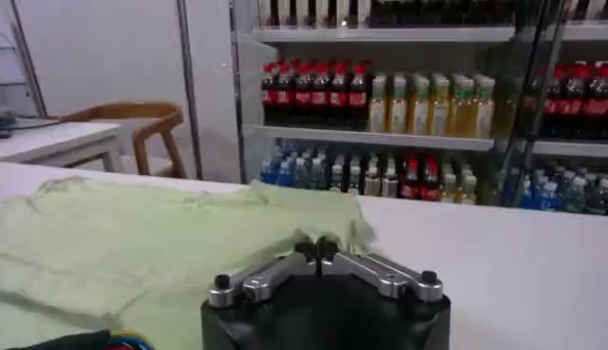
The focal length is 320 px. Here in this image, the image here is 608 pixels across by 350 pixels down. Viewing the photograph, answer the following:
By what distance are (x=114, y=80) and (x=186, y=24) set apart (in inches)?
26.73

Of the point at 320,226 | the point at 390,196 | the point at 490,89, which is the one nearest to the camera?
the point at 320,226

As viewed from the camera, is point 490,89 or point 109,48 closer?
point 490,89

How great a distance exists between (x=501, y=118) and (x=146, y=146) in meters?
2.093

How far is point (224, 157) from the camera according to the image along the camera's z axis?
205.7 centimetres

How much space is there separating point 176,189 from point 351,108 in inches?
32.62

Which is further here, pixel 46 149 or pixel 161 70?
pixel 161 70

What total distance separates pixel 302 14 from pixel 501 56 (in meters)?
0.727

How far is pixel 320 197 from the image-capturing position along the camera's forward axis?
0.506m

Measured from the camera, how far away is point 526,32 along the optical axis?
92.8 centimetres

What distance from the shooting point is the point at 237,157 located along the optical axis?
6.676ft

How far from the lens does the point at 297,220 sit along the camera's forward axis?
1.435 ft

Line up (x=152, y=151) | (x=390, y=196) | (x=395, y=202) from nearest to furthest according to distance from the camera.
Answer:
(x=395, y=202) → (x=390, y=196) → (x=152, y=151)

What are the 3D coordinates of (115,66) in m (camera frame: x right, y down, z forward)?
(-1.248, -0.745, 2.023)

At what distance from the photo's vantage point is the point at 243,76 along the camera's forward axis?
1.143 meters

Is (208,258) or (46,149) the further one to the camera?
(46,149)

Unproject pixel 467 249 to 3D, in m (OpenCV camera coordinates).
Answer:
(0.192, 0.082, 0.374)

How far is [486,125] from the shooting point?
1.103m

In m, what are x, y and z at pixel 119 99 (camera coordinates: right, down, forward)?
(-1.271, -0.550, 2.105)

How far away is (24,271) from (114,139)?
79.5 cm

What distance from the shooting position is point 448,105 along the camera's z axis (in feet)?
3.667

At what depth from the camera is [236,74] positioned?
1121 mm

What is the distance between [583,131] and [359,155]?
0.798 m
